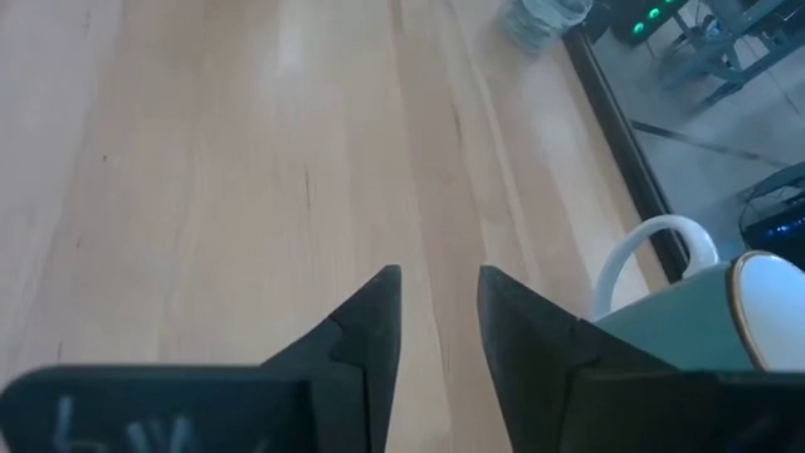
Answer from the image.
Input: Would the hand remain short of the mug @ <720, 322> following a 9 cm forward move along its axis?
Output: no
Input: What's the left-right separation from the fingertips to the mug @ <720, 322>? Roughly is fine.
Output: For the mug @ <720, 322>: 13 cm to the right.
